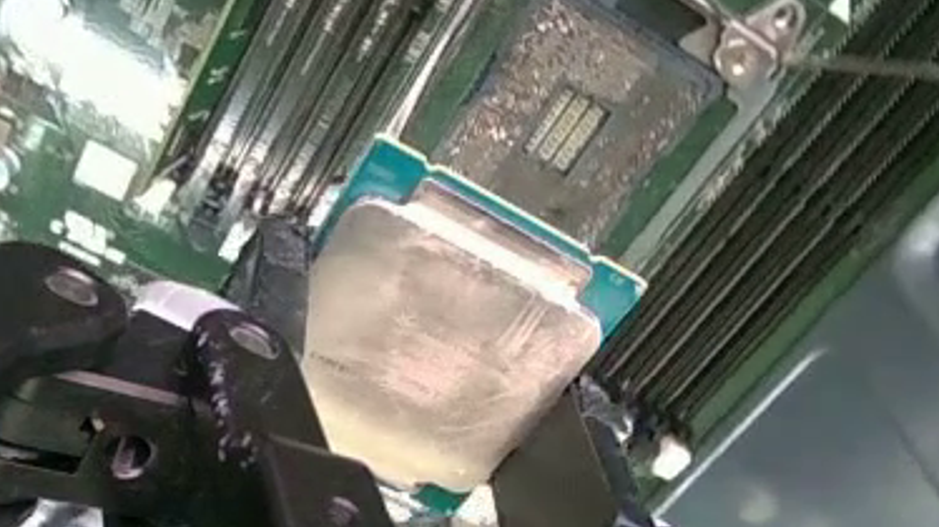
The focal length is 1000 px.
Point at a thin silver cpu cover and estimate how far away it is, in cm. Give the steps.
Position in the image: (450, 327)
Endpoints: (312, 277), (545, 406)
Apparent size = √((545 − 312)² + (406 − 277)²) = 266 px
True size ≈ 4.0 cm
Depth = focal length × true size ÷ apparent size = 1000 × 4.0 ÷ 266 = 15.0 cm
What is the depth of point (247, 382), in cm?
10.4
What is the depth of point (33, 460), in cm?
10.1
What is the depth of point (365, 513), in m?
0.088
